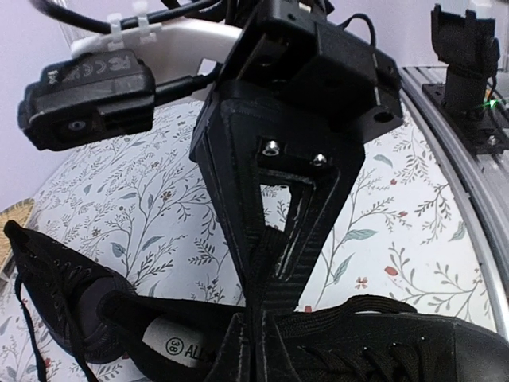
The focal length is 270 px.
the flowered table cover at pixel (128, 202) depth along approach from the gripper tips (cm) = 23.1
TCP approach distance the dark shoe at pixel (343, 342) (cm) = 1.0
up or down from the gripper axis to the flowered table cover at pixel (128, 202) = down
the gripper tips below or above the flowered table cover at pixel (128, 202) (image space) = below
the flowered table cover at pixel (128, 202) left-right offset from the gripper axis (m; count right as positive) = -0.166
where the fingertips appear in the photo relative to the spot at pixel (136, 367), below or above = above
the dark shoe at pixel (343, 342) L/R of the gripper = right
